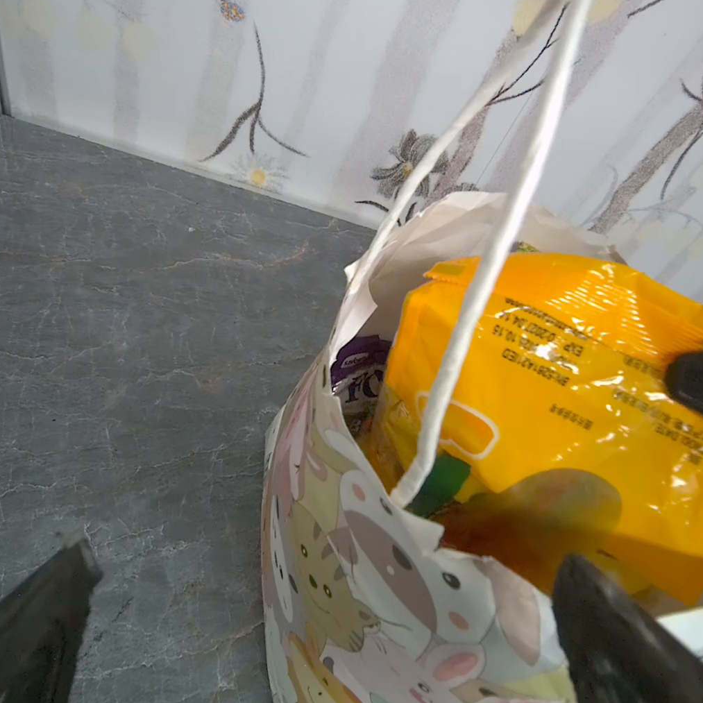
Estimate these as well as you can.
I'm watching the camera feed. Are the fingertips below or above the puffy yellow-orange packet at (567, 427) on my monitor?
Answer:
below
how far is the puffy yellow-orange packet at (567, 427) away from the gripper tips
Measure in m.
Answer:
around 0.107 m
